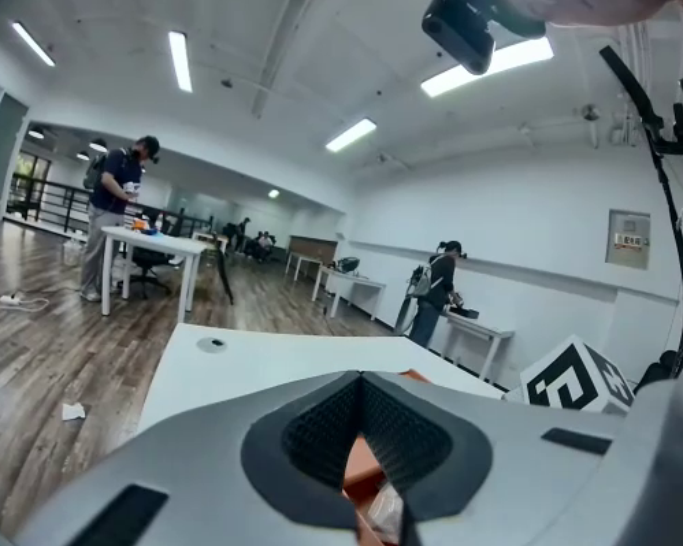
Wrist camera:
(1) How much further from the lens than the spot at (474, 197) is the spot at (232, 162) in m?
Solution: 1.09 meters
(2) How much further from the lens than the spot at (513, 259) is the spot at (359, 103) in m?
Solution: 0.68 meters
(3) How much further from the lens than the spot at (518, 356) is the spot at (467, 234) in m?
Solution: 0.72 meters
(4) What's the camera's distance to the spot at (485, 231) in m?
Solution: 2.26 meters
